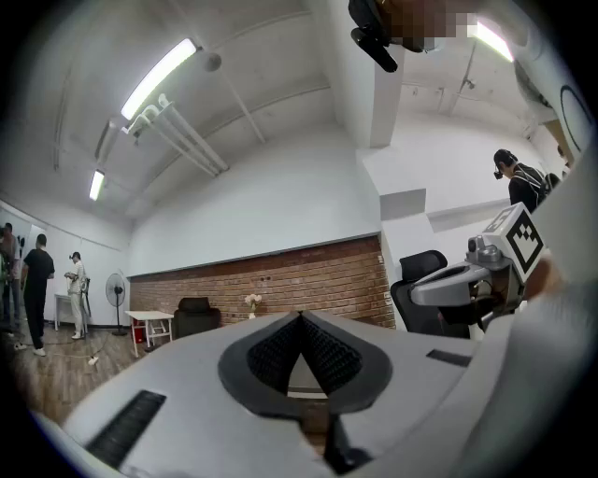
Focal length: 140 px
So how far away from us is the spot at 318,229 in this picture?

1.22 meters

Seen from the camera, which is farther off, the spot at 269,305 or the spot at 209,266?

the spot at 209,266

I'd like the distance from the camera to the spot at 367,197.

1.18 meters

Estimate the camera's range to the spot at 277,291.

1.29 meters

i need the depth for the spot at 231,294

1.42 meters

Is the spot at 303,263 more distant from the camera than 0.54 meters? True or false?

true

